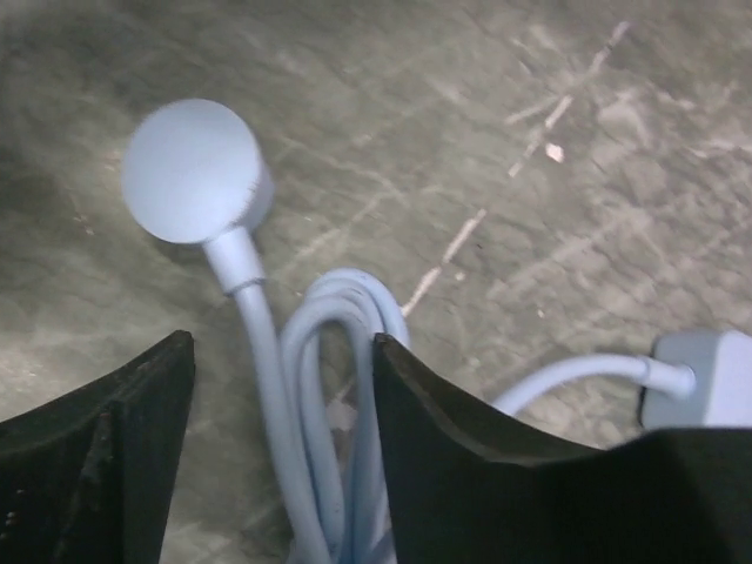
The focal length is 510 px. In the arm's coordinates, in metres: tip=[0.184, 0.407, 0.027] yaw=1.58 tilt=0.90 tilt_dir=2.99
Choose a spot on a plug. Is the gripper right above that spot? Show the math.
Plug: pixel (740, 396)
Spot straight below the gripper: (282, 343)
Offset right in the picture ≈ 0.161 m
Offset up in the picture ≈ -0.022 m
Picture right, in the arm's axes = (cos(yaw), sin(yaw)) = (cos(1.58), sin(1.58)) = (-0.009, 1.000)
Picture up, in the arm's axes = (-sin(yaw), cos(yaw)) = (-1.000, -0.009)
Move = offset right × picture right + offset up × picture up = 0.161 × (-0.009, 1.000) + (-0.022) × (-1.000, -0.009) = (0.021, 0.161) m
New position = tip + move = (0.184, 0.407) + (0.021, 0.161) = (0.205, 0.568) m
Length of the move = √(0.021² + 0.161²) = 0.162 m
Lined up (within 0.02 m)? 0.162 ≥ 0.02, so no
